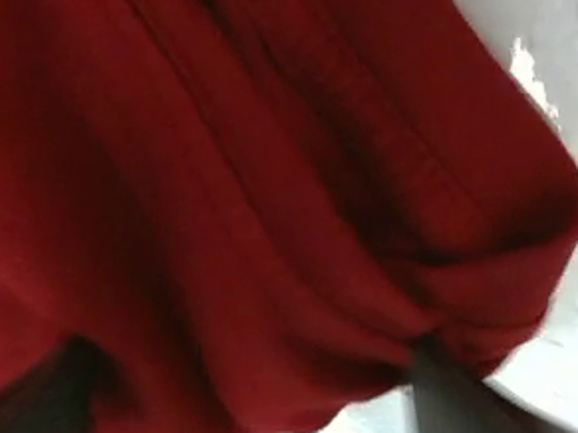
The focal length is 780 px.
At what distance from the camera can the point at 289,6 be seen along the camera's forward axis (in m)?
0.118

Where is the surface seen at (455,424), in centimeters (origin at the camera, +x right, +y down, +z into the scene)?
(2.5, 3.1, 11.4)

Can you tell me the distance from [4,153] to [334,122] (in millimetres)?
55

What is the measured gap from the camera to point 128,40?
121 millimetres

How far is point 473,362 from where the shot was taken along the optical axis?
143mm

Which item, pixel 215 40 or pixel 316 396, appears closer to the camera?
pixel 215 40

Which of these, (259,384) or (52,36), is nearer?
(52,36)

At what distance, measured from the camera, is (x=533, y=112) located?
12.4 centimetres

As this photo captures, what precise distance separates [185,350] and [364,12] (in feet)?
0.227

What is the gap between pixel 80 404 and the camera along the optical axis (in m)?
0.135

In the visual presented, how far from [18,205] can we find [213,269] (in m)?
0.035

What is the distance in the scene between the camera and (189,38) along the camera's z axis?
0.394 feet

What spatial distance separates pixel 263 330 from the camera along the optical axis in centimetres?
13.8

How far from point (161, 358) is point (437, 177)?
6.1 cm

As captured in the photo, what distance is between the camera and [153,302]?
142mm

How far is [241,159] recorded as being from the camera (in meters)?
0.127

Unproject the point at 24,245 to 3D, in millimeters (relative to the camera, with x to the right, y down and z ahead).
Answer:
(-46, 5, 134)

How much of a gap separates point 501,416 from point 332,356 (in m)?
0.043

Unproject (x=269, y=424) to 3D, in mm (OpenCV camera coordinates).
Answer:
(-4, 41, 151)
